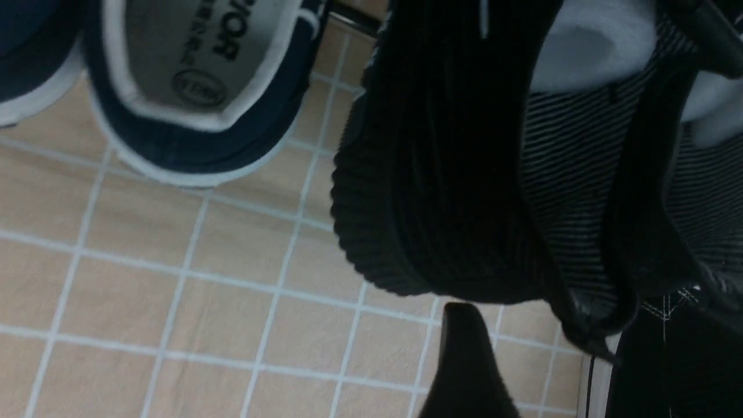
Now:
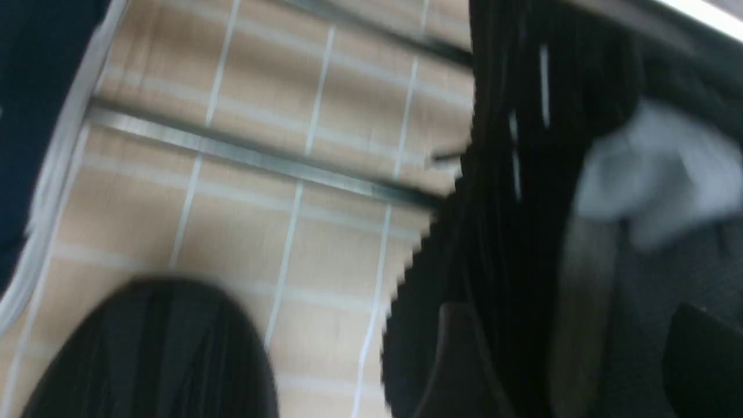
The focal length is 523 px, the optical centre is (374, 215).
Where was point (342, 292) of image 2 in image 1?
hidden
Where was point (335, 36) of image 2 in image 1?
out of view
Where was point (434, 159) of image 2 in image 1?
hidden
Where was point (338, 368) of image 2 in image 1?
hidden
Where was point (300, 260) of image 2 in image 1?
hidden
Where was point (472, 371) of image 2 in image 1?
on the gripper
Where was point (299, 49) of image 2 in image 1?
out of view
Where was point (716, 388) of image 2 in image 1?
on the gripper
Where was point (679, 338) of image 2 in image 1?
on the gripper
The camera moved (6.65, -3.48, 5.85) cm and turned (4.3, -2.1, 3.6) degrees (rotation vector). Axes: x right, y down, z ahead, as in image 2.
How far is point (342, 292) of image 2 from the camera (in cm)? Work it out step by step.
Match in image 1: hidden, so can't triangulate
Depth ≈ 25.7 cm
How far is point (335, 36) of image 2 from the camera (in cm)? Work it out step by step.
Match in image 1: out of view, so can't triangulate
Depth ≈ 27.1 cm
